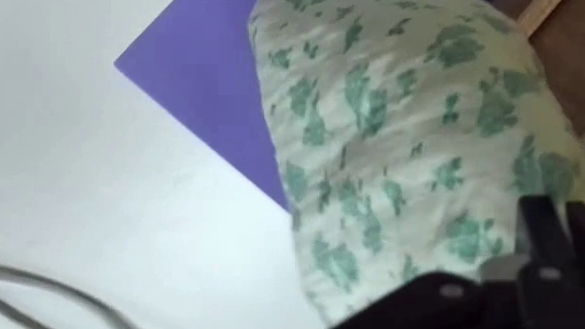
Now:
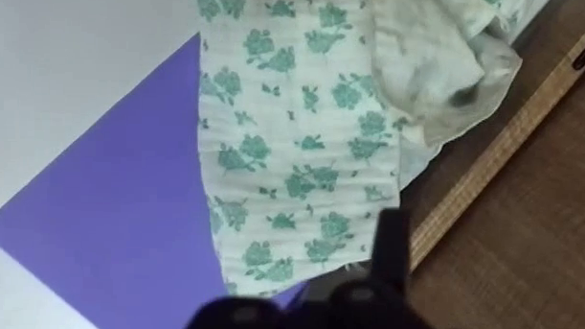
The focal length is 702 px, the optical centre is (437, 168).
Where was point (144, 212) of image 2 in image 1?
[243, 50]
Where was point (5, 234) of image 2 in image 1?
[135, 68]
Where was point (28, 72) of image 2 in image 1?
out of view
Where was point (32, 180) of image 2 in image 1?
[150, 22]
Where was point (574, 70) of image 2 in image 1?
out of view
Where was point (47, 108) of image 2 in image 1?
out of view
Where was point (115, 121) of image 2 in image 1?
out of view
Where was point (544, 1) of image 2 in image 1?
out of view
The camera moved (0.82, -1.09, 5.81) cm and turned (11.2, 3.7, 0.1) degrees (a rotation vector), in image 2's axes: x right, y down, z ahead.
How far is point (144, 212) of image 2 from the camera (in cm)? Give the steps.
Same point in image 1: (243, 50)
Lens distortion: small
Corrected for the turn = (243, 50) rotated by (-11.2, -3.7, -0.1) degrees = (196, 188)
Parallax in x = 196 − 144 = 52 px
Pixels from centre = 196 − 437 = -241 px
Depth = (focal length × move right − pixels from centre × move ahead) / parallax = (702 × 0.82 − (-241) × 5.81) / 52 = (575.64 − (-1400.21)) / 52 = 1975.85 / 52 = 38.0 cm
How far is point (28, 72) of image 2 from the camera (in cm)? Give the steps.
Same point in image 1: out of view, so can't triangulate
Estimated depth ≈ 34.7 cm
